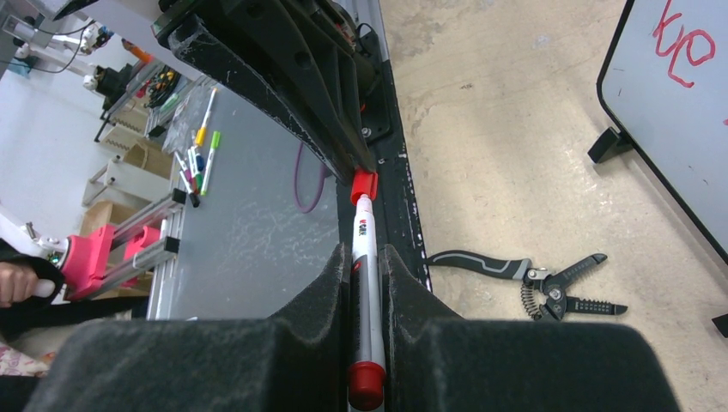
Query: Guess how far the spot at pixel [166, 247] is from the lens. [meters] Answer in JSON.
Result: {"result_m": 0.710}
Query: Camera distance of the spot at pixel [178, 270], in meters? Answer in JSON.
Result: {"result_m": 0.695}
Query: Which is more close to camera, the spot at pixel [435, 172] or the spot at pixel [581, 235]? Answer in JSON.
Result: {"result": "spot at pixel [581, 235]"}
